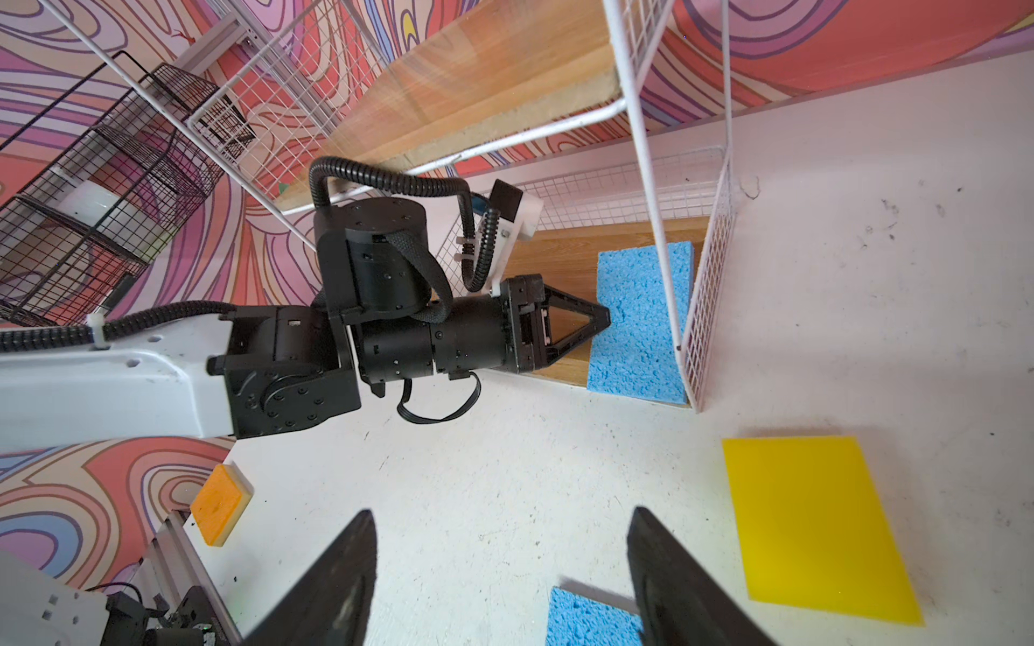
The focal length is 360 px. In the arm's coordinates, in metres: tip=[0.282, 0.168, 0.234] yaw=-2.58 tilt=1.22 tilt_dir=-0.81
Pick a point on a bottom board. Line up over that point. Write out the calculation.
Bottom board: at (579, 243)
Going straight down, the gripper lands at: (653, 600)
Gap right in the image: about 0.011 m (as if seen from straight overhead; perspective puts the point's pixel left of the landing spot)
Gap up in the image: about 0.323 m
Image right, in the arm's axes = (cos(yaw), sin(yaw)) = (cos(-2.58), sin(-2.58)) = (-0.846, -0.533)
Image up, in the arm's axes = (-sin(yaw), cos(yaw)) = (0.533, -0.846)
Move = gap right * image right + gap up * image up = 0.011 * (-0.846, -0.533) + 0.323 * (0.533, -0.846) = (0.163, -0.279) m
Goal = tip + move = (0.282, 0.168) + (0.163, -0.279) = (0.445, -0.111) m
Distance to move = sqrt(0.163^2 + (-0.279)^2) = 0.323 m
Already lined up (within 0.02 m)? 0.323 >= 0.02, so no
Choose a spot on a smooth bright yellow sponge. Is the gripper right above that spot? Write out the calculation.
Smooth bright yellow sponge: at (816, 541)
Going straight down, the gripper lands at: (653, 600)
Gap right in the image: about 0.098 m
Gap up in the image: about 0.019 m
Image right, in the arm's axes = (cos(yaw), sin(yaw)) = (cos(-2.58), sin(-2.58)) = (-0.846, -0.533)
Image up, in the arm's axes = (-sin(yaw), cos(yaw)) = (0.533, -0.846)
Move = gap right * image right + gap up * image up = 0.098 * (-0.846, -0.533) + 0.019 * (0.533, -0.846) = (-0.073, -0.068) m
Goal = tip + move = (0.282, 0.168) + (-0.073, -0.068) = (0.209, 0.100) m
Distance to move = sqrt((-0.073)^2 + (-0.068)^2) = 0.100 m
Lined up (within 0.02 m)? 0.100 >= 0.02, so no
